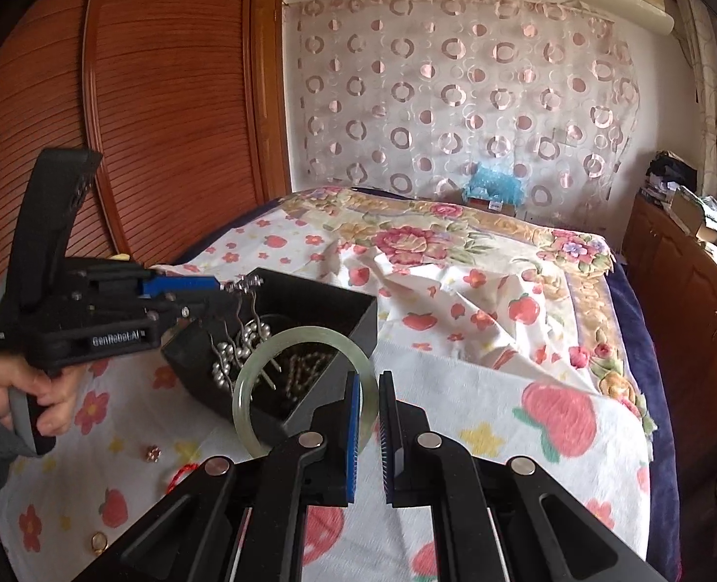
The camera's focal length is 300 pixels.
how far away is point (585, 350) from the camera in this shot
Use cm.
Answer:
roughly 57.4 cm
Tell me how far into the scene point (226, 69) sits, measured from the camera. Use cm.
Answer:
roughly 86.0 cm
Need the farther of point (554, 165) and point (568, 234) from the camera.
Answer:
point (554, 165)
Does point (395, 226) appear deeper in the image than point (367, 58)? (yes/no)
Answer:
no
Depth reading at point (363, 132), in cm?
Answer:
roughly 185.3 cm
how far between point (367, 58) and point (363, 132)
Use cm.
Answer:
roughly 54.6 cm
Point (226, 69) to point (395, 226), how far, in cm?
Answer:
roughly 95.4 cm
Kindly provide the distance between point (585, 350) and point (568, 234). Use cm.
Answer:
roughly 64.9 cm
